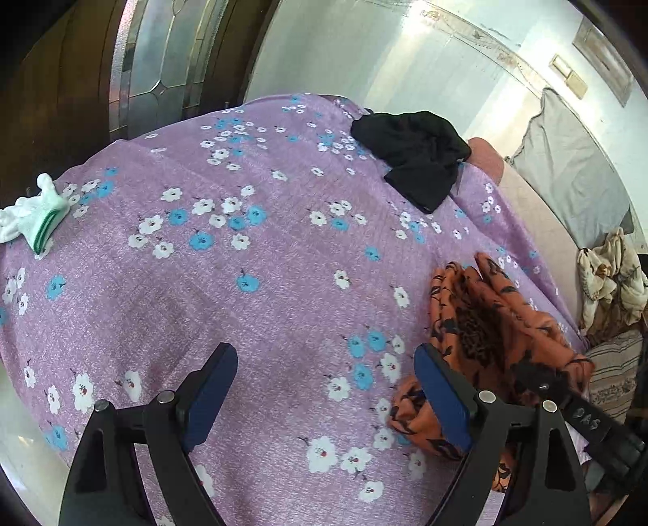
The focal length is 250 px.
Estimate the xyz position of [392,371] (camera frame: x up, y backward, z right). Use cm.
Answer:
(-8.1, -20.0, 6.0)

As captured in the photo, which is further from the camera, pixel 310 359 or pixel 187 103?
pixel 187 103

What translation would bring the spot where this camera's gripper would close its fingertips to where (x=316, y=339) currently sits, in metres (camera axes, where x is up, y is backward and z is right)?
(-0.013, -0.060, -0.005)

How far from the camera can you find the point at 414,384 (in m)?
0.186

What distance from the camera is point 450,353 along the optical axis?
0.186 meters

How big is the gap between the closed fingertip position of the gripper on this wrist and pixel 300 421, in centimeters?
6.5

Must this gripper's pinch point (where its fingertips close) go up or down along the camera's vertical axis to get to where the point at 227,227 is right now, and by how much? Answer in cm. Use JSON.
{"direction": "up", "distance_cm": 8.3}

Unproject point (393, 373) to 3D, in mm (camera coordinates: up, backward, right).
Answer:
(-83, -199, 62)

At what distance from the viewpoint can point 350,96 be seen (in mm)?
721

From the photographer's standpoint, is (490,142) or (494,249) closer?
(494,249)

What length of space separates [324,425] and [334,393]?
0.085 feet

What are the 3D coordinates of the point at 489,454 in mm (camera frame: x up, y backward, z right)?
(-47, -42, 45)

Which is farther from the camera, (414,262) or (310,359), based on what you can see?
(414,262)

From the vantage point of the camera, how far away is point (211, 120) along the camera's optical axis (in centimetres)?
35.1

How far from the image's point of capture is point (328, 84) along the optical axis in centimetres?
71.6

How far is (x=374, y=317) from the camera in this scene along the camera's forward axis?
0.229 m

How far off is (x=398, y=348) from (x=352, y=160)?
0.362m

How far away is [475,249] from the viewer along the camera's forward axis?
435 mm

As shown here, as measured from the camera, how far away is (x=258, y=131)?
0.376 m

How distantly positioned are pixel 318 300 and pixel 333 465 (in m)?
0.135

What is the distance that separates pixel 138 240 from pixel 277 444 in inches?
7.68

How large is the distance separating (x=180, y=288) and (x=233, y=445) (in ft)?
0.388

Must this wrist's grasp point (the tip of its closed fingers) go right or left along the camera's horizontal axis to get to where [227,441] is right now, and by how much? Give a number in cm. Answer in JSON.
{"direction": "left", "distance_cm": 5.8}

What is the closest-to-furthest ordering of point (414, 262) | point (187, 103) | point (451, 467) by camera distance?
point (451, 467) → point (414, 262) → point (187, 103)

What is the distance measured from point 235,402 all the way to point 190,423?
87mm

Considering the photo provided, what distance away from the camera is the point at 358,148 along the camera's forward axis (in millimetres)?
470

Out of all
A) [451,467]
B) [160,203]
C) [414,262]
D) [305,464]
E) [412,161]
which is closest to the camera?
[305,464]
